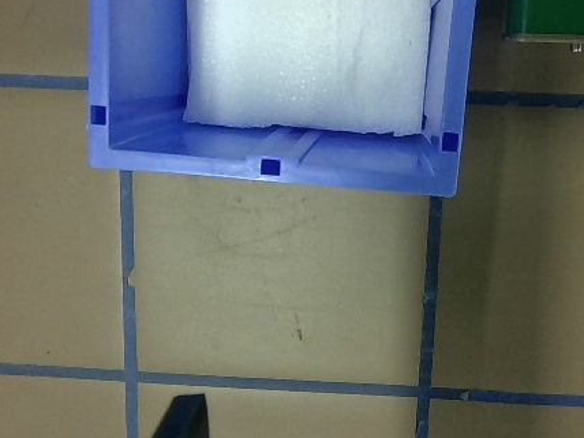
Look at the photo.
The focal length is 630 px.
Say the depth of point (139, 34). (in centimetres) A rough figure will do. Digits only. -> 38
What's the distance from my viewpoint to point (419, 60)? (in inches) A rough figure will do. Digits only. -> 17
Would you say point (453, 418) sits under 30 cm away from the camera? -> no
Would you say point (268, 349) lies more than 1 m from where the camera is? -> no
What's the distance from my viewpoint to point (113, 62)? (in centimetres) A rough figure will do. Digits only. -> 35
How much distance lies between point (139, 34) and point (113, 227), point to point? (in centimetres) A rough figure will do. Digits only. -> 18
